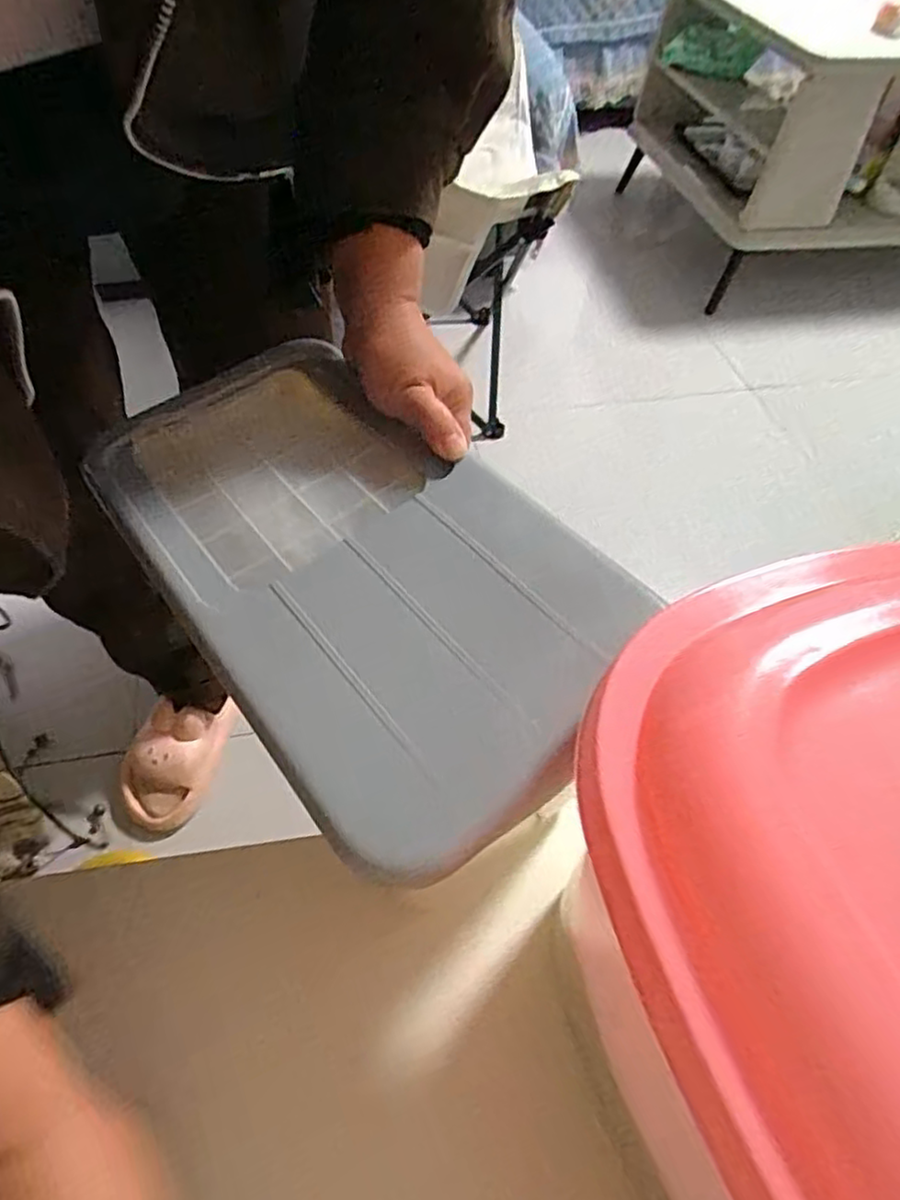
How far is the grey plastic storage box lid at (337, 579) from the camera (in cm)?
36.0
